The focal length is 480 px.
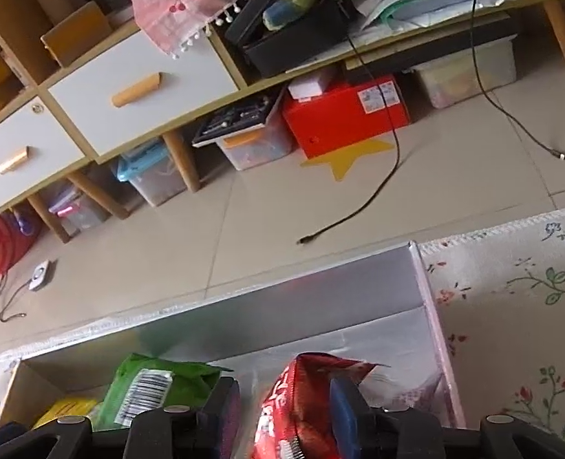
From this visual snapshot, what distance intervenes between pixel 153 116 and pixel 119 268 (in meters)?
0.35

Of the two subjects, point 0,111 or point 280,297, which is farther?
point 0,111

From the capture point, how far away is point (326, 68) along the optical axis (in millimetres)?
899

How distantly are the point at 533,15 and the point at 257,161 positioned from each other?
717 millimetres

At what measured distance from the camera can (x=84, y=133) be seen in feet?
3.23

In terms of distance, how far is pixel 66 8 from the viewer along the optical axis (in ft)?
2.97

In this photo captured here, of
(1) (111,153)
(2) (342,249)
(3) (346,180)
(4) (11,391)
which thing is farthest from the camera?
(1) (111,153)

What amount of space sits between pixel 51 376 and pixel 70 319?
798 millimetres

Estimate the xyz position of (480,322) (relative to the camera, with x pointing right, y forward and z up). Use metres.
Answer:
(0.094, 0.211, -0.043)

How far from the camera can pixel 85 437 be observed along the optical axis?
0.262 feet

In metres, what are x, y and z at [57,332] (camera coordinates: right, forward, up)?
(-0.504, 0.981, -0.223)

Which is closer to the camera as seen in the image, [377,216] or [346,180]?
[377,216]

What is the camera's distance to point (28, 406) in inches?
10.22

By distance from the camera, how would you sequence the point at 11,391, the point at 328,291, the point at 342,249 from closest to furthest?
1. the point at 328,291
2. the point at 11,391
3. the point at 342,249

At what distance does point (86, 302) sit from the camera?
101.1cm

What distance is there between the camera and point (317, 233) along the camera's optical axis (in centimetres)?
82.7

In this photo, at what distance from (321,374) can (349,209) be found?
26.63 inches

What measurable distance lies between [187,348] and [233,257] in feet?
2.08

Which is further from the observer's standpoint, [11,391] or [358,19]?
[358,19]

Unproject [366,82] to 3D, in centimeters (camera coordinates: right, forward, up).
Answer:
(15.7, 87.1, 27.8)

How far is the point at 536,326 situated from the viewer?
0.644 feet

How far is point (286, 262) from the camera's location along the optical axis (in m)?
0.81

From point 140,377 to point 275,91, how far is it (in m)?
0.81
